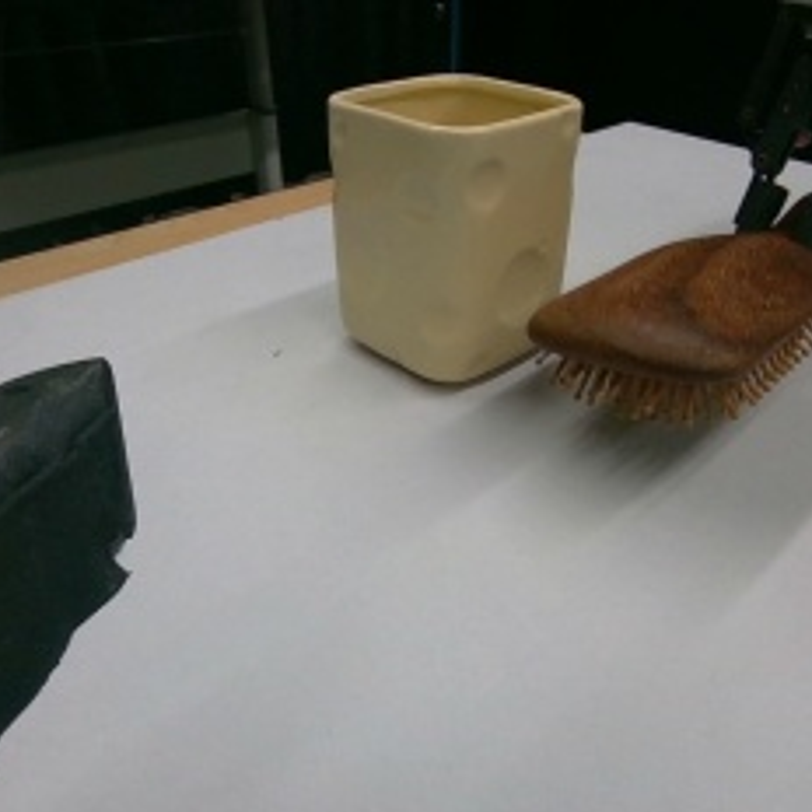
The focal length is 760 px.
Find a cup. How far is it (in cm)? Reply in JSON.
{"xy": [449, 145], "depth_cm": 26.5}
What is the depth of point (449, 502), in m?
0.271
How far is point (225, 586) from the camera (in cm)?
23.5
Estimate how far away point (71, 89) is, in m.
1.797
